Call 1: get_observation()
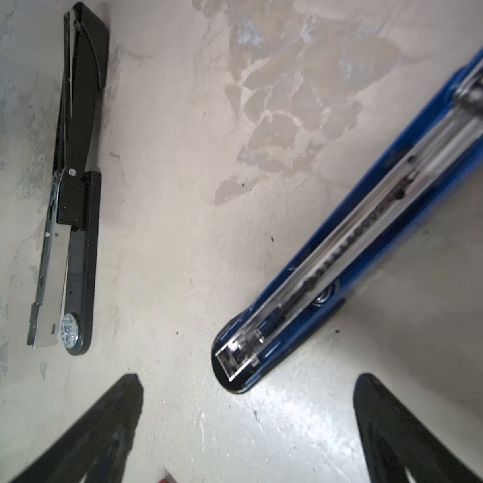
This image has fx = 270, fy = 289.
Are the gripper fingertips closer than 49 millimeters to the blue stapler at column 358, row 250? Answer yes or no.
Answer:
No
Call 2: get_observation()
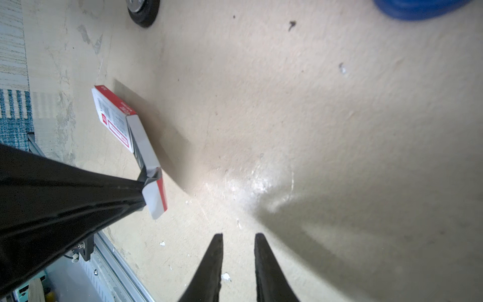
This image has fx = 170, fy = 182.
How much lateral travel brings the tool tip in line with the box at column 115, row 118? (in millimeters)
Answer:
113 millimeters left
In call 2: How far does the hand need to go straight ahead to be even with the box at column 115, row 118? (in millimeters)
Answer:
About 93 millimeters
